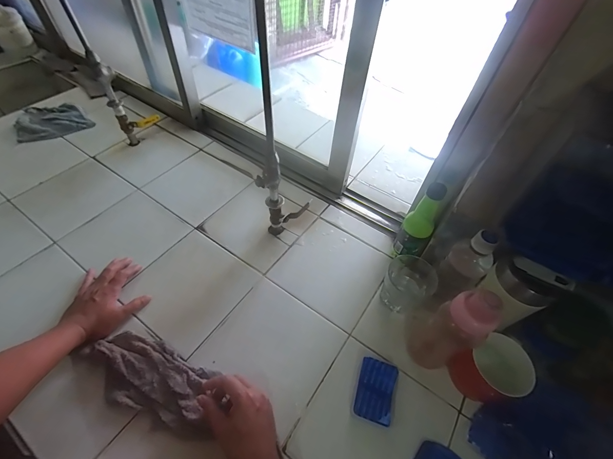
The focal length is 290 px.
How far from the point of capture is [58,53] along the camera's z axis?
1.146 m

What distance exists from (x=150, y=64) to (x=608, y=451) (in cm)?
126.7

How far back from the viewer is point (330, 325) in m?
0.545

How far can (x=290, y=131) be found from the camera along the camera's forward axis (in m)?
0.910

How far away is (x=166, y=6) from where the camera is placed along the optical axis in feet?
2.213

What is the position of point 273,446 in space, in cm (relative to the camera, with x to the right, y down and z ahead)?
(-4.4, 28.7, 38.8)

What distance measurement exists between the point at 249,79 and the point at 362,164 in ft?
6.729

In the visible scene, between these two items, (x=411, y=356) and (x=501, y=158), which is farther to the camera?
(x=411, y=356)

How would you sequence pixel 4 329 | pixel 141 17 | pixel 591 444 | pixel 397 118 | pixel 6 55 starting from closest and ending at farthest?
pixel 591 444, pixel 4 329, pixel 141 17, pixel 6 55, pixel 397 118

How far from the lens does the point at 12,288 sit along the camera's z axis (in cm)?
57.5

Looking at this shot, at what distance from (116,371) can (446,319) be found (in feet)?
1.650

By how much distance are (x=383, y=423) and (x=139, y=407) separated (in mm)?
369

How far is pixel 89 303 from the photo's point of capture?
1.662 ft

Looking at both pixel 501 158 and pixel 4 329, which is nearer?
pixel 501 158

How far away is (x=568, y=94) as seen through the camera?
307 millimetres

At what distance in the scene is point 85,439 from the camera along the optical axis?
423 millimetres

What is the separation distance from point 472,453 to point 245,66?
267.7 cm

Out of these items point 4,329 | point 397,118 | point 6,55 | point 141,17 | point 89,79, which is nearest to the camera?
point 4,329

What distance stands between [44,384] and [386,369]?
1.772 ft

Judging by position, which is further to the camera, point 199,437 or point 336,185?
point 336,185

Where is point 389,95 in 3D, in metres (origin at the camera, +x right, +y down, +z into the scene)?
(0.440, -0.715, 1.558)

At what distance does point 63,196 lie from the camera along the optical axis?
2.363ft

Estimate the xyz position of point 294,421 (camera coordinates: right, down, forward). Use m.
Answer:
(-0.017, 0.292, 0.445)
